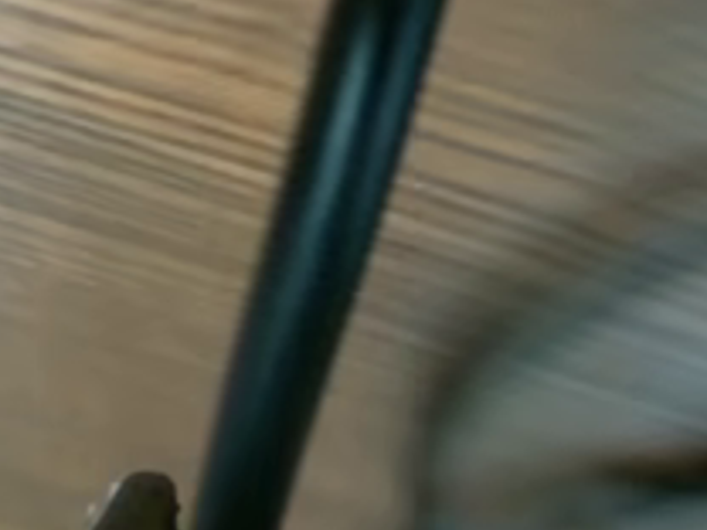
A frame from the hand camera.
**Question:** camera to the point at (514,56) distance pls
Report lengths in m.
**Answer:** 0.130 m

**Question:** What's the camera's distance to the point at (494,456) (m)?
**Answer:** 0.173 m

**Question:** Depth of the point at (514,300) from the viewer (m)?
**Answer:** 0.153 m

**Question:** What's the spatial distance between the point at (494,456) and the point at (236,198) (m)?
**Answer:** 0.060 m

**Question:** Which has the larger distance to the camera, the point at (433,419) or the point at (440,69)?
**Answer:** The point at (433,419)

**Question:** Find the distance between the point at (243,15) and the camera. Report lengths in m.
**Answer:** 0.125 m

